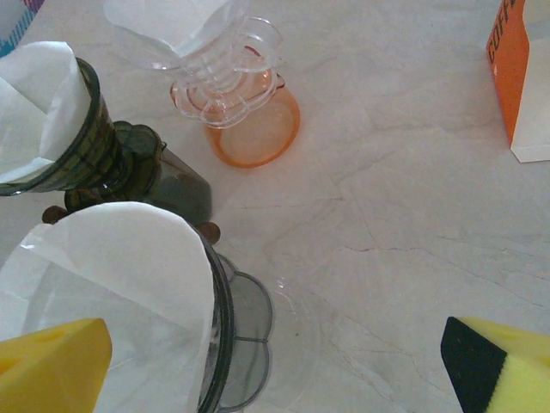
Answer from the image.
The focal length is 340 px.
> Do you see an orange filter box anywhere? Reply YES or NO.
YES
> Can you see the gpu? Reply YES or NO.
NO
